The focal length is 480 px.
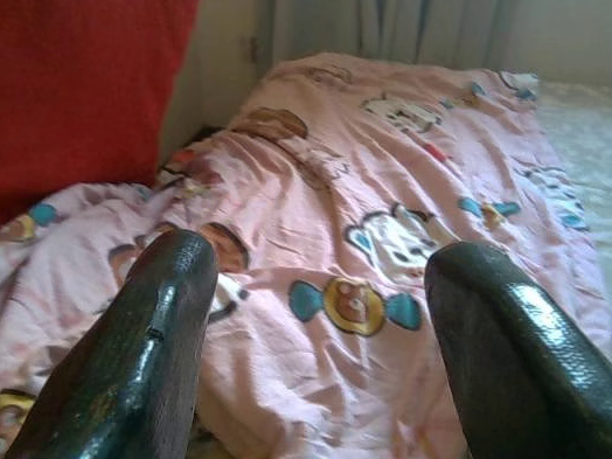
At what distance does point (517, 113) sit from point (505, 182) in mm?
376

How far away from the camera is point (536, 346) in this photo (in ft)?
0.212

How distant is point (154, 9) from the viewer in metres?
0.642

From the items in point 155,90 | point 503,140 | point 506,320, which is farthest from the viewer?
point 503,140

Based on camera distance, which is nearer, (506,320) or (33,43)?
(506,320)

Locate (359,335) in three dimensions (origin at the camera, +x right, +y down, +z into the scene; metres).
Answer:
(0.056, 0.114, 0.507)

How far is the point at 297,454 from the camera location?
383mm

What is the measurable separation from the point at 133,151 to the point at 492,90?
36.56 inches

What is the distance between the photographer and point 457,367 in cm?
9.1

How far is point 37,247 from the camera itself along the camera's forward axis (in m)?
0.536

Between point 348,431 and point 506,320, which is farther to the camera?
point 348,431

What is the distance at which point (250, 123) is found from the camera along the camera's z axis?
1.052 m

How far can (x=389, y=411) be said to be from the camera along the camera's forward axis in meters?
0.470

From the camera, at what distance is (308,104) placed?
3.749ft

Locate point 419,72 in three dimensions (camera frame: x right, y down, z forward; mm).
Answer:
(317, -435, 1342)

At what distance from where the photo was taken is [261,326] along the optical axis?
46.7 cm

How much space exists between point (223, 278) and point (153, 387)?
0.435m

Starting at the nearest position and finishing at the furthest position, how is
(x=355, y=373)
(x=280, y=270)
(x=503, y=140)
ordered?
(x=355, y=373), (x=280, y=270), (x=503, y=140)

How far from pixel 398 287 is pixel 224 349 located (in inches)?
9.54

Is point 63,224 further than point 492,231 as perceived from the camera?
No

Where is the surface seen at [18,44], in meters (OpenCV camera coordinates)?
(-0.292, -0.187, 0.470)

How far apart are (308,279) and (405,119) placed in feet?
2.221

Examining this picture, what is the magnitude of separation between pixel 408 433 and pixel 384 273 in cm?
24.5
